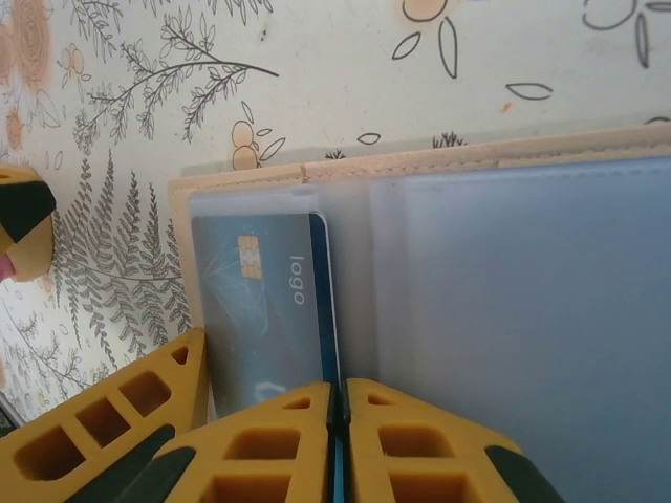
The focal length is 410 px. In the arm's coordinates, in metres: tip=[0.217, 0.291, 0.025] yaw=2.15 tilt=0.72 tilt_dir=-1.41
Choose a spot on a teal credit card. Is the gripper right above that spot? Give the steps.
Teal credit card: pixel (264, 267)
Where the gripper would land: (367, 381)
Gap right in the image: about -0.025 m
Gap up in the image: about 0.027 m
Image right, in the arm's axes = (cos(yaw), sin(yaw)) = (cos(2.15), sin(2.15)) = (-0.547, 0.837)
Image up, in the arm's axes = (-sin(yaw), cos(yaw)) = (-0.837, -0.547)
Move = gap right * image right + gap up * image up = -0.025 * (-0.547, 0.837) + 0.027 * (-0.837, -0.547) = (-0.009, -0.036) m
New position = tip + move = (0.217, 0.291) + (-0.009, -0.036) = (0.208, 0.255) m
Length of the move = sqrt((-0.009)^2 + (-0.036)^2) = 0.037 m
Lined up (within 0.02 m)? 0.037 >= 0.02, so no
